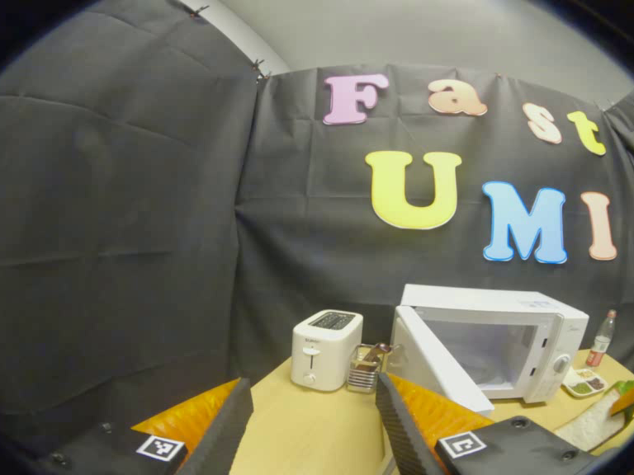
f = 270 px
**Which of the point at x=235, y=137 and the desk near x=310, y=447 is at the greater distance from the camera?
A. the desk near x=310, y=447 B. the point at x=235, y=137**
B

**Find the depth of the point at x=350, y=258.
A. 433 mm B. 1934 mm C. 915 mm**
C

**depth from camera for the point at x=349, y=146
A. 999 mm B. 681 mm**
A

**which is deeper the point at x=256, y=440 or the point at x=248, y=188
A. the point at x=256, y=440 B. the point at x=248, y=188**
B

**i need the depth for the point at x=149, y=317
A. 611 mm B. 323 mm**
A

**What depth would a depth sensor at the camera report for the point at x=140, y=407?
A. 496 mm B. 185 mm C. 303 mm**
A

**What's the as-the-crow-flies distance from the point at x=235, y=137 to the desk near x=310, y=447?
A. 8340 mm B. 4312 mm C. 1152 mm D. 2229 mm**
C

**How distant is the point at x=248, y=188 from the point at x=256, y=440?
A. 964 mm B. 1928 mm**
A

